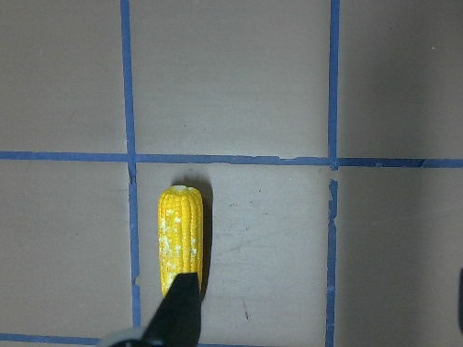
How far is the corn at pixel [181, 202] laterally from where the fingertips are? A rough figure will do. left 14 centimetres
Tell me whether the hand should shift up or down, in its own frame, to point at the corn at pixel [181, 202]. down
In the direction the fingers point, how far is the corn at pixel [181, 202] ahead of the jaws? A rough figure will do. 30 centimetres
